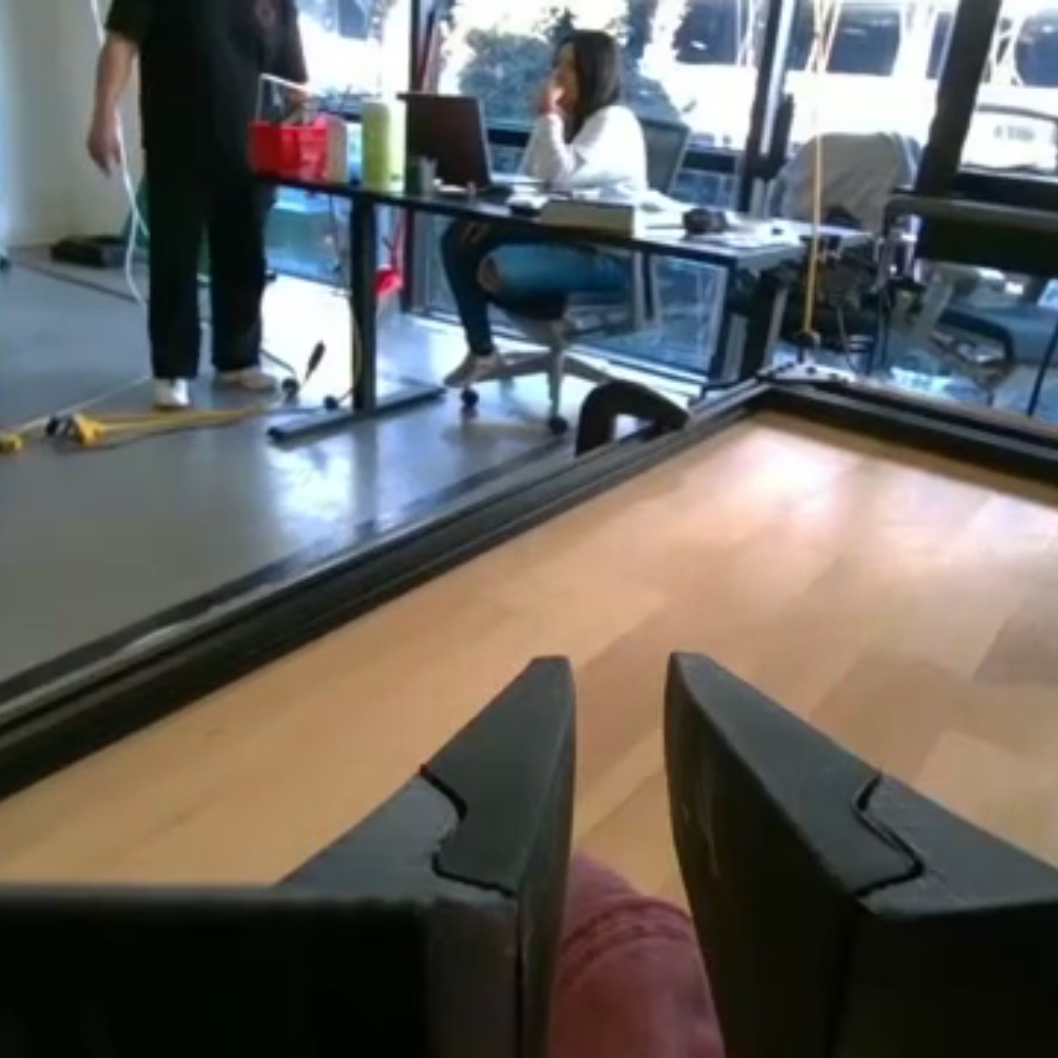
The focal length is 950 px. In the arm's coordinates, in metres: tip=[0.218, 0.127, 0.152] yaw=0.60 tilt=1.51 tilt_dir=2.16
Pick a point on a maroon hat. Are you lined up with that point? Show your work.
Maroon hat: pixel (621, 938)
Where the gripper would land, going straight down: below the image
Error right in the image ~ 0.023 m
Error up in the image ~ 0.086 m
Image right, in the arm's axes = (cos(yaw), sin(yaw)) = (cos(0.60), sin(0.60)) = (0.825, 0.565)
Image up, in the arm's axes = (-sin(yaw), cos(yaw)) = (-0.565, 0.825)
Move = error right * image right + error up * image up = 0.023 * (0.825, 0.565) + 0.086 * (-0.565, 0.825) = (-0.030, 0.084) m
New position = tip + move = (0.218, 0.127) + (-0.030, 0.084) = (0.188, 0.211) m
Distance to move = sqrt((-0.030)**2 + 0.084**2) = 0.089 m
Lined up (within 0.02 m)? 0.089 >= 0.02, so no
